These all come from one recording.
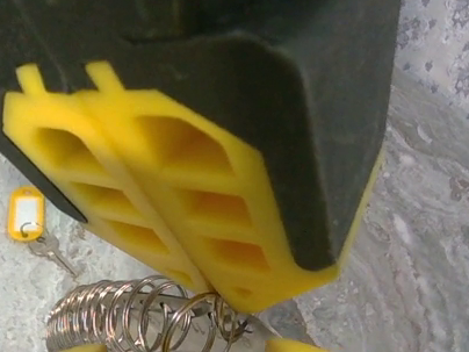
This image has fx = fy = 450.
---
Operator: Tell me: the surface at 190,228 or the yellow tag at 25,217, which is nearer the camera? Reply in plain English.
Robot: Depth-wise, of the surface at 190,228 and the yellow tag at 25,217, the nearer is the surface at 190,228.
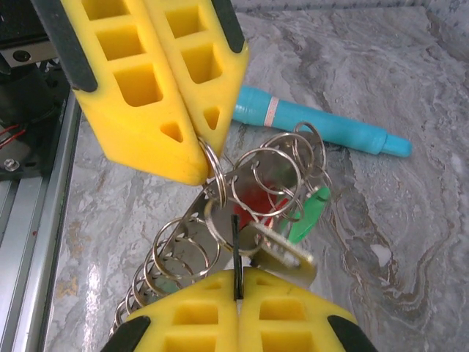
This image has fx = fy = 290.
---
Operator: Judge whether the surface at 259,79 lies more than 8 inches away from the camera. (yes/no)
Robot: Yes
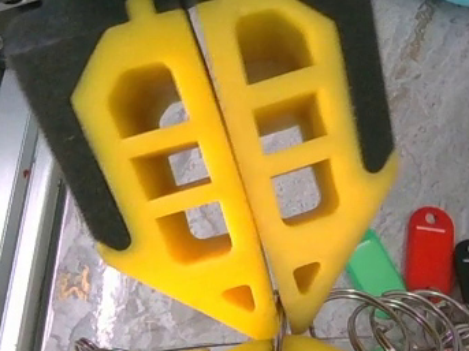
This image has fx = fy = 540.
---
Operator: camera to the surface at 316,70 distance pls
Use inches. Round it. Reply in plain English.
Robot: The surface at 316,70 sits 3 inches from the camera.
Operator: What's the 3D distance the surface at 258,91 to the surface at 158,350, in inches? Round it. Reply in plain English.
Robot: The real-world distance between the surface at 258,91 and the surface at 158,350 is approximately 8 inches.
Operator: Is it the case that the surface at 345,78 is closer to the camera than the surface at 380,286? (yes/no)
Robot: Yes
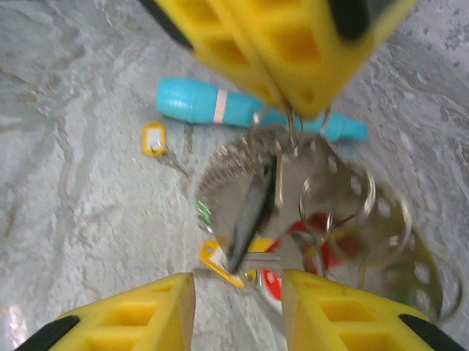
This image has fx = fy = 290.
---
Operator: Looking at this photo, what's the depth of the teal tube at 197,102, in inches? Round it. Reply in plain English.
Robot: The camera depth at the teal tube at 197,102 is 11 inches.
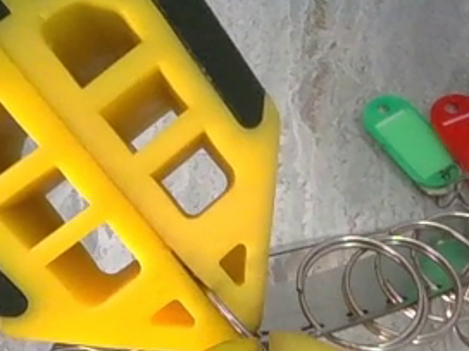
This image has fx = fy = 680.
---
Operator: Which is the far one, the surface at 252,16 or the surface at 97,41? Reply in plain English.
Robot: Depth comparison of the surface at 252,16 and the surface at 97,41: the farther is the surface at 252,16.
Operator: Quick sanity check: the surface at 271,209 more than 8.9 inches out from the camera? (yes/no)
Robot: No
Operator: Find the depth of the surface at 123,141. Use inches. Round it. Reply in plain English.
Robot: From the lens, the surface at 123,141 is about 4 inches away.
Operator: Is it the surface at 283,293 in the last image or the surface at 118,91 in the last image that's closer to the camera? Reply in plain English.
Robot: Measured from the camera, the closer of the surface at 283,293 in the last image and the surface at 118,91 in the last image is the surface at 118,91 in the last image.
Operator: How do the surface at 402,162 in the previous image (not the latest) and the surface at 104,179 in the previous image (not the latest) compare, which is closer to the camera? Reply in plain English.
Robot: Between the surface at 402,162 in the previous image (not the latest) and the surface at 104,179 in the previous image (not the latest), the one closer to the camera is the surface at 104,179 in the previous image (not the latest).
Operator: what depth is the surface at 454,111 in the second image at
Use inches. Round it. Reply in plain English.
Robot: The image puts the surface at 454,111 in the second image at a depth of 16 inches.
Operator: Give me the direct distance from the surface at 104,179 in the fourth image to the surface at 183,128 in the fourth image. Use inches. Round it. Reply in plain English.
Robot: The segment joining the surface at 104,179 in the fourth image and the surface at 183,128 in the fourth image has a length of 4 inches.
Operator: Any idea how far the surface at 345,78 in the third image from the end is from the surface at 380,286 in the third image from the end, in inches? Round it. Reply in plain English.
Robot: distance from the surface at 345,78 in the third image from the end to the surface at 380,286 in the third image from the end is roughly 7 inches
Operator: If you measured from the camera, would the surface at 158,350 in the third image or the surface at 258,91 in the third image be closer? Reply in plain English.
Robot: The nearer to the camera, of the surface at 158,350 in the third image and the surface at 258,91 in the third image, is the surface at 258,91 in the third image.
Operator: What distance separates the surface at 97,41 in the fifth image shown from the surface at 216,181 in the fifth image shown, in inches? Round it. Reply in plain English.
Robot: A string stretched from the surface at 97,41 in the fifth image shown to the surface at 216,181 in the fifth image shown would measure 8 inches.
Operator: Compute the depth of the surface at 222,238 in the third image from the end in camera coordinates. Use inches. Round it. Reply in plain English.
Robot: The distance from the camera to the surface at 222,238 in the third image from the end is 4 inches.
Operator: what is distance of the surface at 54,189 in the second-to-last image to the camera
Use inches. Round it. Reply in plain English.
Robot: Relative to the camera, the surface at 54,189 in the second-to-last image sits at a depth of 10 inches.
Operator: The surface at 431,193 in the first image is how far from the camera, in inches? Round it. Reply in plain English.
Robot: The surface at 431,193 in the first image lies at roughly 18 inches from the camera.
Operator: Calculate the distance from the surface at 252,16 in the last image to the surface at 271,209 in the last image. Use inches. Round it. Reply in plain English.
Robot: The Euclidean distance from the surface at 252,16 in the last image to the surface at 271,209 in the last image measures 9 inches.
